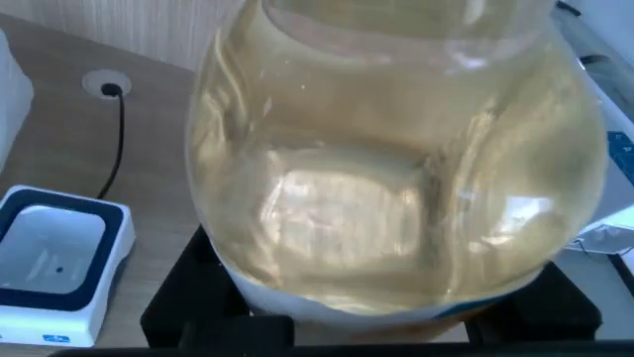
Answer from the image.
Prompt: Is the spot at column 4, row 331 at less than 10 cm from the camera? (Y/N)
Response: N.

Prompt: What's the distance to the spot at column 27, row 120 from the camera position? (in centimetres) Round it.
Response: 36

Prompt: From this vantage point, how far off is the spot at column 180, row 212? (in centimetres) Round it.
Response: 38

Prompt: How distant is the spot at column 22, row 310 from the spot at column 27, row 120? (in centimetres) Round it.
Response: 24

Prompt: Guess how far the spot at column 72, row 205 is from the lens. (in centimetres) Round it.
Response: 27

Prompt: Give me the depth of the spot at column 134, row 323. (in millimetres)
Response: 300

